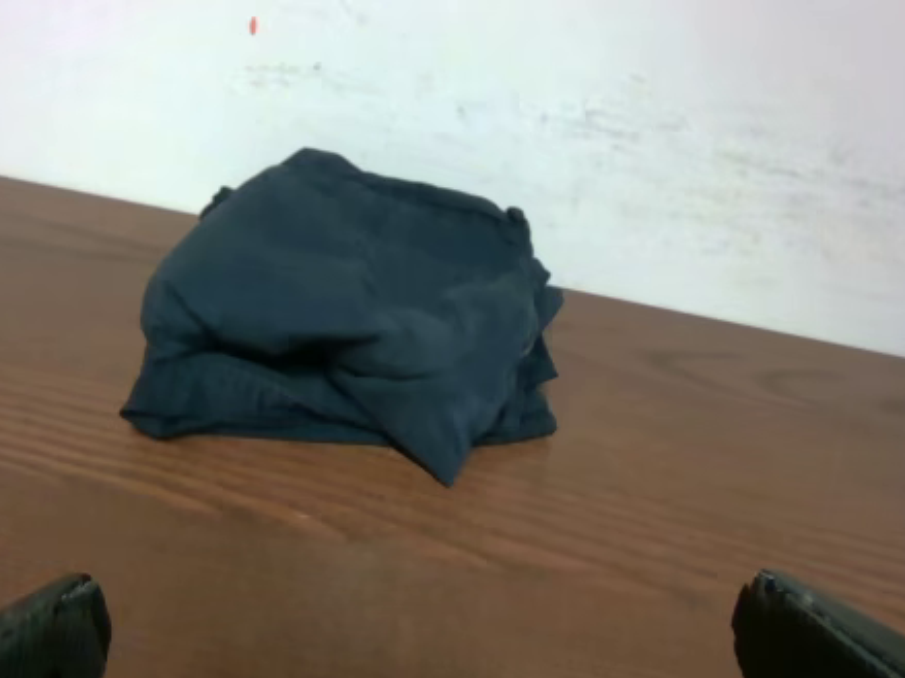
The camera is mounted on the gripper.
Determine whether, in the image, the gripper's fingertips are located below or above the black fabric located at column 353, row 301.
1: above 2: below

2

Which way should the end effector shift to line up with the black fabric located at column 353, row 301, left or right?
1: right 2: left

2

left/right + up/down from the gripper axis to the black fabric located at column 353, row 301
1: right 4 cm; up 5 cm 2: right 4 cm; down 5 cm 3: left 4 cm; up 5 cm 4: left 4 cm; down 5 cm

4

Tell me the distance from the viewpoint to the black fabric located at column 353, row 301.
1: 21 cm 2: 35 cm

2

